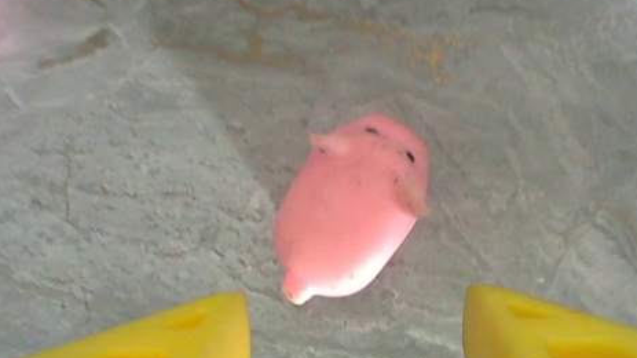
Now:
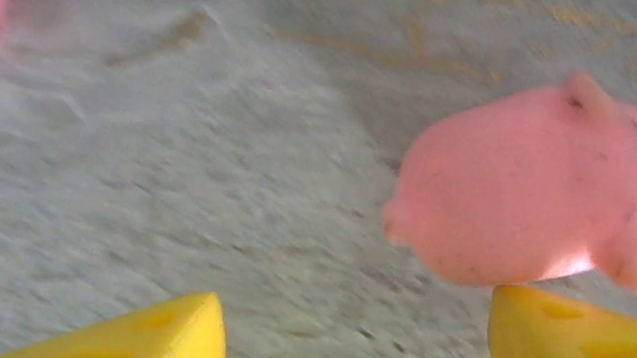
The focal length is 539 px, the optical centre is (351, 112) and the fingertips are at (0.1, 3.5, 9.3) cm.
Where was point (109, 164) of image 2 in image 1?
[37, 137]
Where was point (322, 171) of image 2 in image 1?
[190, 137]
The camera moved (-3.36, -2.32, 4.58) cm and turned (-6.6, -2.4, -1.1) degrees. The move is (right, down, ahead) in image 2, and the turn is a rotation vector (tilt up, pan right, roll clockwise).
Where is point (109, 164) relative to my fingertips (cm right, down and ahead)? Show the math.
Match in image 1: (37, 137)
Lens distortion: small
Without the rotation = (37, 137) rotated by (6.6, 2.4, 1.1) degrees = (66, 69)
Disparity in y = 69 - 164 = -95 px
Pixels from centre = 69 - 112 = -43 px
Depth = (focal length * move down - pixels from centre * move ahead) / disparity = (539 * (-2.32) - (-43) * 4.58) / (-95) = (-1250.48 - (-196.94)) / (-95) = -1053.54 / (-95) = 11.1 cm
Right of the camera = (x - centre x) * depth / focal length = (109 - 351) * 11.1 / 539 = -5.0 cm
Down from the camera = (y - centre y) * depth / focal length = (164 - 112) * 11.1 / 539 = 1.1 cm
Offset = (right, down, depth) - fingertips = (-5.0, 1.1, 11.1) - (0.1, 3.5, 9.3) = (-5.1, -2.4, 1.8) cm
Is that point where the fingertips would close? no
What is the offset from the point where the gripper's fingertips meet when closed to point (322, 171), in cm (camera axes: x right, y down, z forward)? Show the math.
Match in image 1: (190, 137)
Lens distortion: small
Without the rotation = (190, 137) rotated by (6.6, 2.4, 1.1) degrees = (214, 72)
Disparity in x = 214 - 322 = -108 px
Pixels from centre = 214 - 351 = -137 px
Depth = (focal length * move right - pixels from centre * move ahead) / disparity = (539 * (-3.36) - (-137) * 4.58) / (-108) = (-1811.04 - (-627.46)) / (-108) = -1183.58 / (-108) = 11.0 cm
Right of the camera = (x - centre x) * depth / focal length = (322 - 351) * 11.0 / 539 = -0.6 cm
Down from the camera = (y - centre y) * depth / focal length = (171 - 112) * 11.0 / 539 = 1.2 cm
Offset = (right, down, depth) - fingertips = (-0.6, 1.2, 11.0) - (0.1, 3.5, 9.3) = (-0.7, -2.3, 1.7) cm
Is that point where the fingertips would close? no
